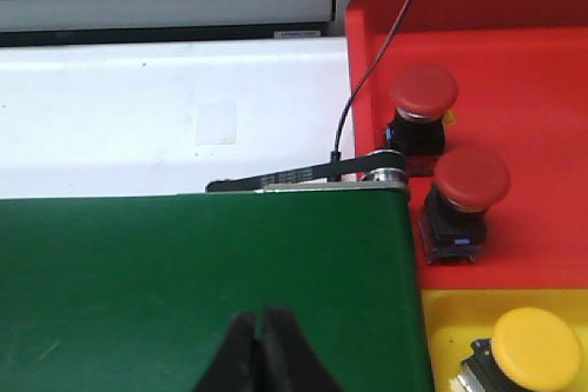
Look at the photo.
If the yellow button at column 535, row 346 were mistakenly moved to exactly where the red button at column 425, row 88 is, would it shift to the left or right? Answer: left
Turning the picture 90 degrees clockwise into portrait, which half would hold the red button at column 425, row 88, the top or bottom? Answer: bottom
